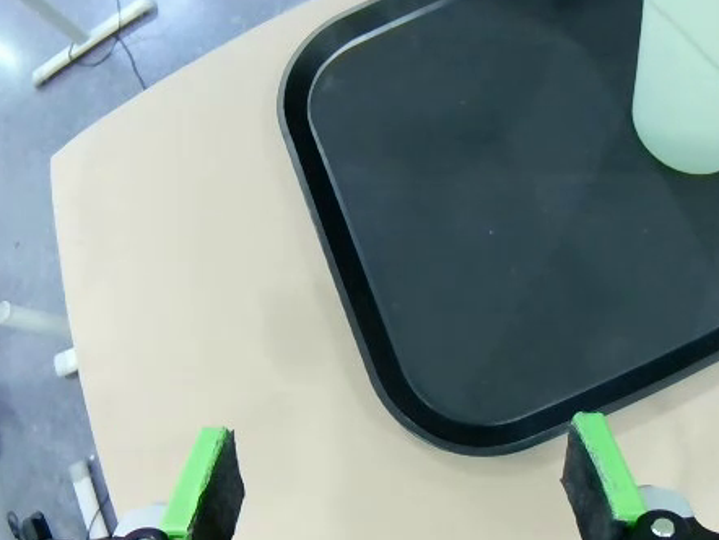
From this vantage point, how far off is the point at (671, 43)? 7.3 in
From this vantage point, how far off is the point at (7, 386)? 58.8 in
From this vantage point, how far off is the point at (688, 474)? 9.5 in
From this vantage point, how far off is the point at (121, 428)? 13.1 in
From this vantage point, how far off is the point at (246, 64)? 14.4 in
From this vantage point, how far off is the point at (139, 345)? 13.4 in
